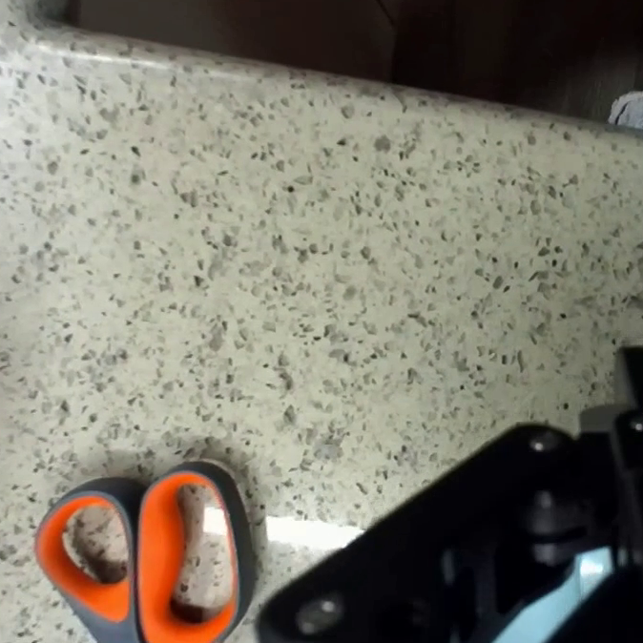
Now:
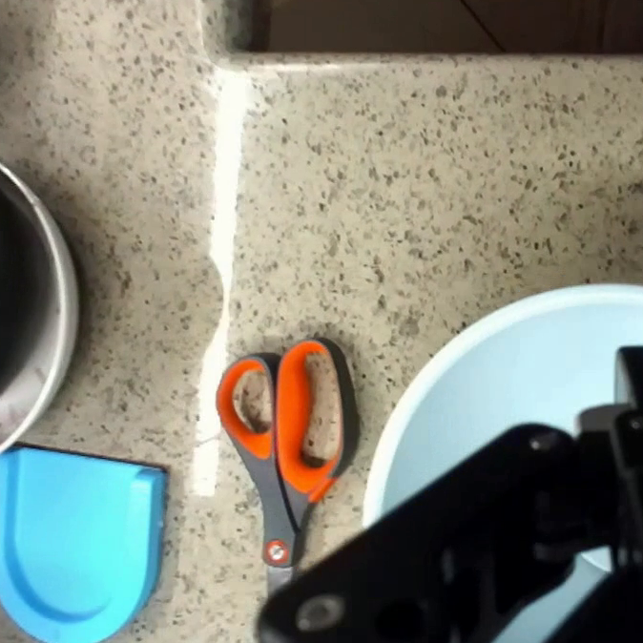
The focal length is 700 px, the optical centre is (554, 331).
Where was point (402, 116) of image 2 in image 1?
[323, 170]
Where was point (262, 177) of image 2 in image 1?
[99, 229]
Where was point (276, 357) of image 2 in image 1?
[130, 485]
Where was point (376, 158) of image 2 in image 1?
[283, 223]
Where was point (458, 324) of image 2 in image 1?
[396, 448]
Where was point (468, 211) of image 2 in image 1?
[416, 307]
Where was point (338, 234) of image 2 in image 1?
[223, 320]
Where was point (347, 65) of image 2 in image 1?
[238, 81]
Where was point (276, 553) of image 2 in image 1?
out of view
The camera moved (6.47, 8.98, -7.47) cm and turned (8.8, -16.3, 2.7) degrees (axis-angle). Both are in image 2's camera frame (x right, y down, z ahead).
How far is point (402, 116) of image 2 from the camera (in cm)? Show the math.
Same point in image 1: (323, 170)
Lens distortion: small
Corrected for the turn = (323, 170) rotated by (-8.8, 16.3, -2.7) degrees = (529, 292)
Disparity in y = 292 - 116 = 176 px
Pixels from centre = 292 - 331 = -39 px
Depth = (focal length * move down - pixels from centre * move ahead) / disparity = (700 * 8.98 - (-39) * (-7.47)) / 176 = (6286 - 291.33) / 176 = 5994.67 / 176 = 34.1 cm
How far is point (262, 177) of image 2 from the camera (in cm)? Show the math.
Same point in image 1: (99, 229)
Lens distortion: small
Corrected for the turn = (99, 229) rotated by (-8.8, 16.3, -2.7) degrees = (345, 358)
Disparity in y = 358 - 177 = 181 px
Pixels from centre = 358 - 331 = 27 px
Depth = (focal length * move down - pixels from centre * move ahead) / disparity = (700 * 8.98 - 27 * (-7.47)) / 181 = (6286 - (-201.69)) / 181 = 6487.69 / 181 = 35.8 cm
